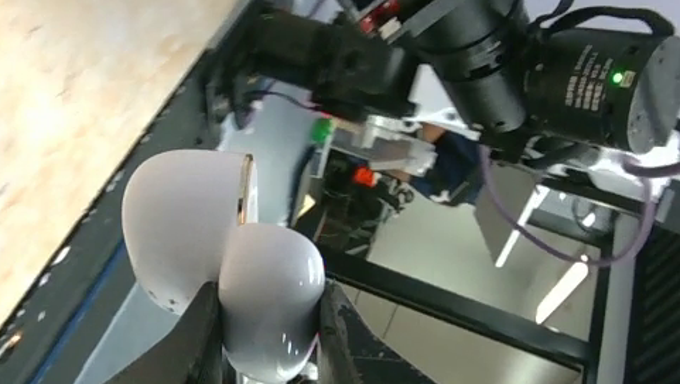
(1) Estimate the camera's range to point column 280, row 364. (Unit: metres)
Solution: Around 0.129 metres.
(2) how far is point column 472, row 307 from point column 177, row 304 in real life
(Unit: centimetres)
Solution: roughly 472.3 centimetres
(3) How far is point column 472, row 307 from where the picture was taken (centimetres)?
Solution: That's 467.5 centimetres.
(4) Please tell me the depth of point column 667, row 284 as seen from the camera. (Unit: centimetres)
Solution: Looks like 437.8 centimetres.
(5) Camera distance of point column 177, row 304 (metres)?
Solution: Point column 177, row 304 sits about 0.140 metres away.
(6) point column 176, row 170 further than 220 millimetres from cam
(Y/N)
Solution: N
